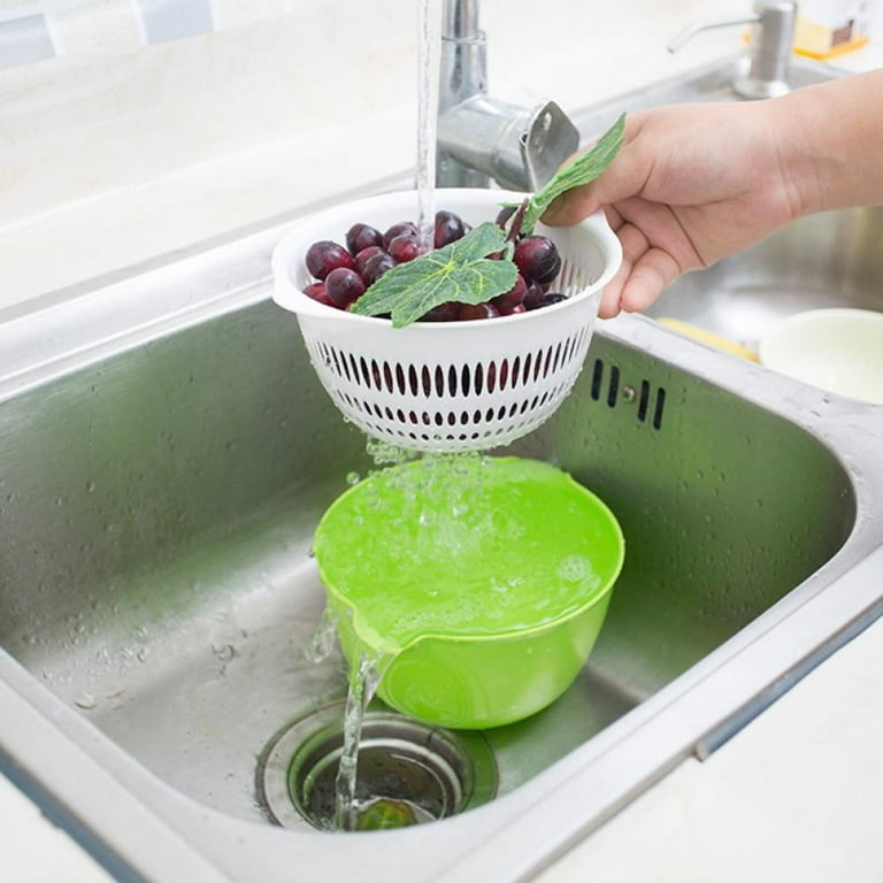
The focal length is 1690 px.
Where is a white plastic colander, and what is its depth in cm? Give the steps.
Position in the image: (448, 354)
Edge pixels: (304, 333), (590, 337)
Size in the image = sqrt((590 - 304)**2 + (337 - 333)**2) = 286 px
Physical size ~ 16.1 cm
Distance = focal length * physical size / size in the image = 1690 * 16.1 / 286 = 95.1 cm
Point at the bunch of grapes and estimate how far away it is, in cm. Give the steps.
Position in the image: (405, 245)
Edge pixels: (306, 261), (557, 275)
Size in the image = sqrt((557 - 306)**2 + (275 - 261)**2) = 251 px
Physical size ~ 14.7 cm
Distance = focal length * physical size / size in the image = 1690 * 14.7 / 251 = 99.0 cm
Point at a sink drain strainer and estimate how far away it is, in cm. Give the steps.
Position in the image: (382, 769)
Edge pixels: (258, 772), (494, 767)
Size in the image = sqrt((494 - 258)**2 + (772 - 767)**2) = 236 px
Physical size ~ 15.6 cm
Distance = focal length * physical size / size in the image = 1690 * 15.6 / 236 = 111.7 cm
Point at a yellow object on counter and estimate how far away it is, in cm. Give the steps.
Position in the image: (709, 338)
Edge pixels: (659, 319), (757, 358)
Size in the image = sqrt((757 - 659)**2 + (358 - 319)**2) = 105 px
Physical size ~ 8.6 cm
Distance = focal length * physical size / size in the image = 1690 * 8.6 / 105 = 138.4 cm
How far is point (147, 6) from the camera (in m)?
1.205
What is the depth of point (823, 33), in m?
1.651
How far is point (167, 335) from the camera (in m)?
1.124
